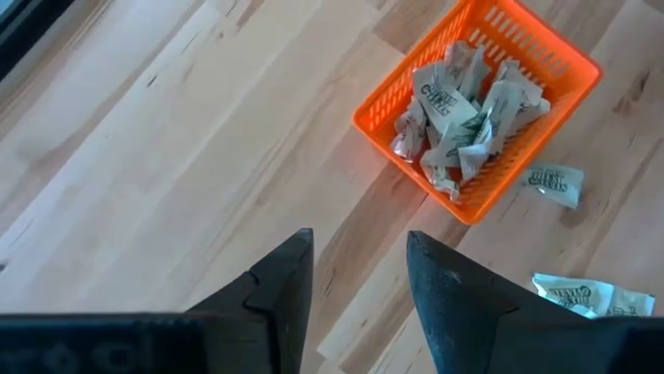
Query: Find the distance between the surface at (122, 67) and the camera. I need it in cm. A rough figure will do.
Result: 30 cm
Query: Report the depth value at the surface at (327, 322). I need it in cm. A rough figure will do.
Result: 27 cm
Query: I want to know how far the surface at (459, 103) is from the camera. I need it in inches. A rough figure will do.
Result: 10 in
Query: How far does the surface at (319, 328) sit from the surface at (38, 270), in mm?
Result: 240 mm
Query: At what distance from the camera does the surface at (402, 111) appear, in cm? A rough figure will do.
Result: 29 cm
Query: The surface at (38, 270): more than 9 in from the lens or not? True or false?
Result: true
